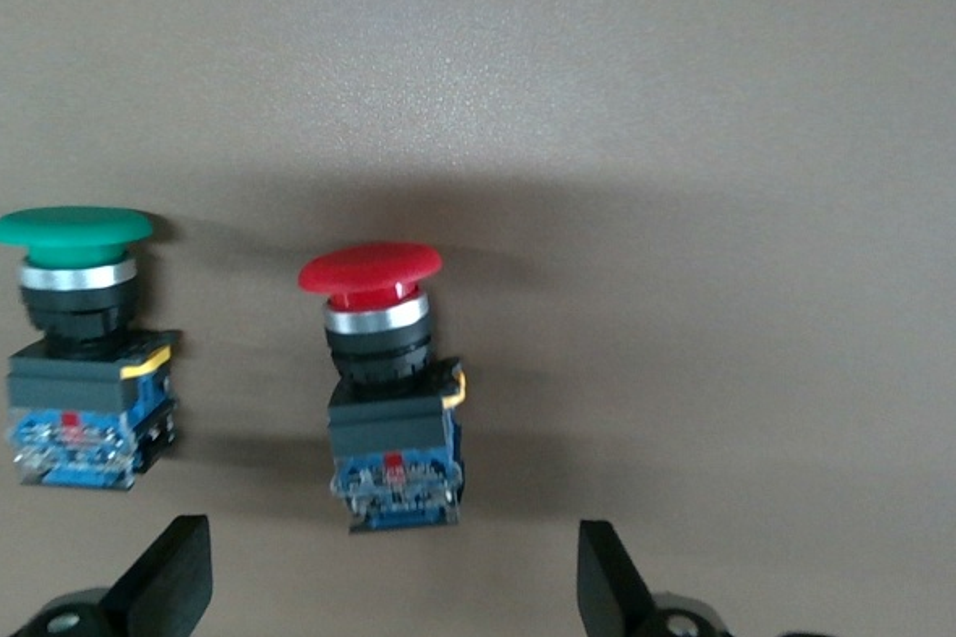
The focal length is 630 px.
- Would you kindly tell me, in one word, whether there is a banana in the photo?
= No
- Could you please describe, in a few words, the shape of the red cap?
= Rounded, like a mushroom
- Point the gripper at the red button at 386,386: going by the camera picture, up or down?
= up
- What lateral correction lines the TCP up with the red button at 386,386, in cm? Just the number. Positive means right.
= -0.4
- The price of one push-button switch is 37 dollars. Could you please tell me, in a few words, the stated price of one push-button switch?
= 37 dollars
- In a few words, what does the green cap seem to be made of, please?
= Smooth plastic
